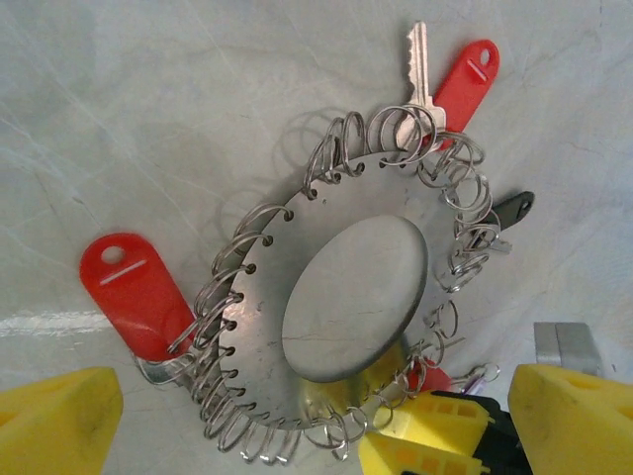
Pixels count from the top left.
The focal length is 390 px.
Q1. After rotating this photo by 360 degrees, is the red-tagged key at pixel (124, 274) to the right or left of the silver key at pixel (418, 74)?
[A] right
[B] left
A1. [B] left

Q2. Sweeping your eyes across the image from right to left, which do you reach first, the red-tagged key at pixel (124, 274) or the silver key at pixel (418, 74)?
[A] the red-tagged key
[B] the silver key
A2. [B] the silver key

